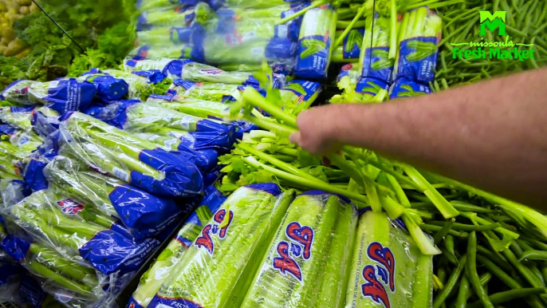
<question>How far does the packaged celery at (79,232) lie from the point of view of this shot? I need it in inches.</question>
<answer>Close to 28.1 inches.</answer>
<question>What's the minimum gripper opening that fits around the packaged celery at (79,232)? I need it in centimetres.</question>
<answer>That'd be about 10.8 centimetres.</answer>
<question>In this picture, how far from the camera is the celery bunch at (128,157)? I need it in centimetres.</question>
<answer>I'd estimate 73.9 centimetres.</answer>
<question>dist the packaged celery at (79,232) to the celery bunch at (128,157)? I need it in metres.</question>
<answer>roughly 0.162 metres</answer>
